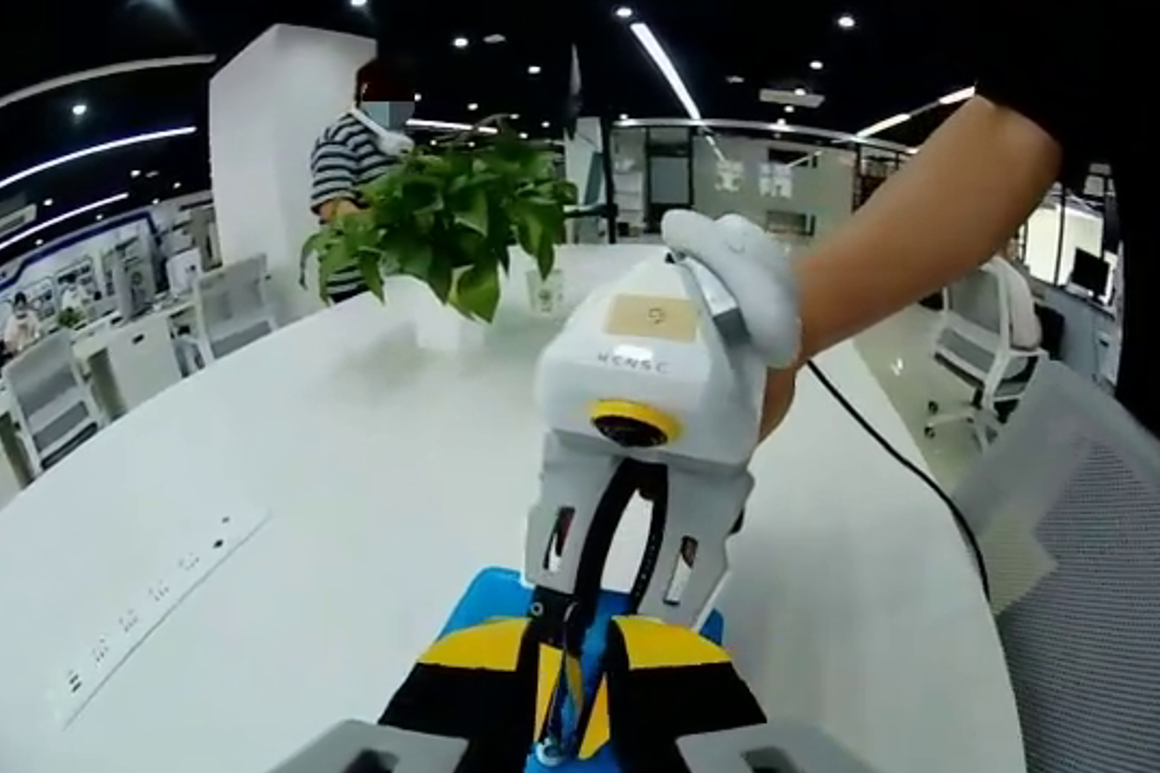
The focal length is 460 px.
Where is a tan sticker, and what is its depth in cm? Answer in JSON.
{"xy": [634, 314], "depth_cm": 12.6}
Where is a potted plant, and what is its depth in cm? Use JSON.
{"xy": [480, 195], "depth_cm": 49.0}
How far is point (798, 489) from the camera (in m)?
0.339
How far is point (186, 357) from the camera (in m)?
1.812
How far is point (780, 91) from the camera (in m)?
3.981
